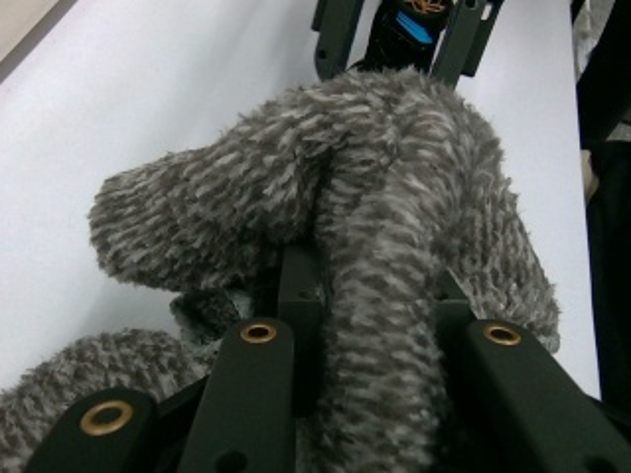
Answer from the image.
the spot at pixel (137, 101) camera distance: 20.1 centimetres
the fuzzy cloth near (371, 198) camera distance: 7.9 centimetres
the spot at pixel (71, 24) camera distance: 21.6 centimetres
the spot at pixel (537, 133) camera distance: 22.4 centimetres
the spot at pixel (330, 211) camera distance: 8.5 centimetres
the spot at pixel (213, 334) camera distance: 11.3 centimetres
